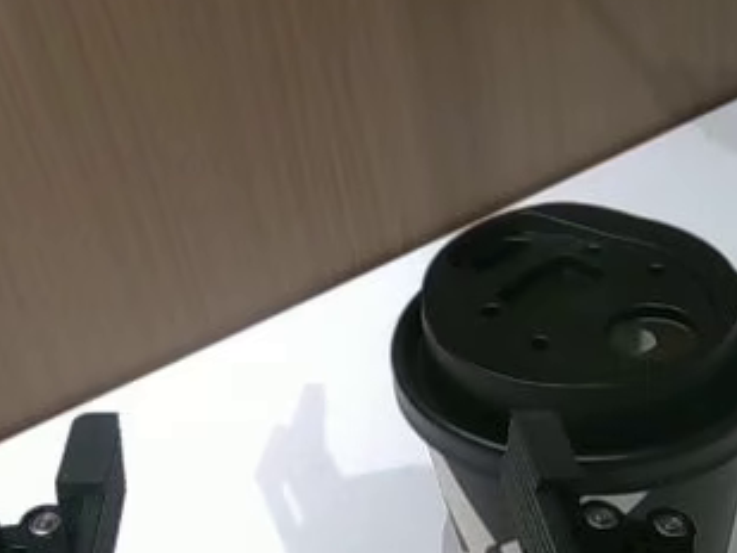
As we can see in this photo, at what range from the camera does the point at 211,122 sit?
14.83 inches

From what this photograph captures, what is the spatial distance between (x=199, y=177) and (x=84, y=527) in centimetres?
25.7

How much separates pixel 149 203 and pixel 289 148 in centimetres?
6.5

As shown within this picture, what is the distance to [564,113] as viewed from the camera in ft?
1.56

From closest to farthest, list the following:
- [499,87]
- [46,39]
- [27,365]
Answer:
[46,39] → [27,365] → [499,87]

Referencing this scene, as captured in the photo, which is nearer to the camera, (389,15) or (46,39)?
(46,39)

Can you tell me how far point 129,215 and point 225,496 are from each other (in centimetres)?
11.8

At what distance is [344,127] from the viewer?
41.1 centimetres

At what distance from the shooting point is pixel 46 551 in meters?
0.14

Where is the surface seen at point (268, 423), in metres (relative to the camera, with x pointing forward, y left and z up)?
(0.387, 0.042, -0.060)

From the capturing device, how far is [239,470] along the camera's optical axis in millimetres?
367

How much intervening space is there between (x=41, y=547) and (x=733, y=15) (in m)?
0.48

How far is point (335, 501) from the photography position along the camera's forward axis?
347mm

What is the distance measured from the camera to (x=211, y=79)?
36.8 centimetres

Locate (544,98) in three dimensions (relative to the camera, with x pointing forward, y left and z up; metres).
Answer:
(0.464, -0.085, 0.086)

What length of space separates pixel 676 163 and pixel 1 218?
0.34 m

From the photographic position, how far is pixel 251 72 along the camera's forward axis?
1.233ft

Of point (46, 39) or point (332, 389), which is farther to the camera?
point (332, 389)

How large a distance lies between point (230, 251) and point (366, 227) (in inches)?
2.71

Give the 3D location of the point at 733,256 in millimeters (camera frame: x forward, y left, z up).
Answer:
(433, -161, 9)

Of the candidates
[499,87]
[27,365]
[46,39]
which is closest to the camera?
[46,39]

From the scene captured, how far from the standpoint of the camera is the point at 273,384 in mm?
406
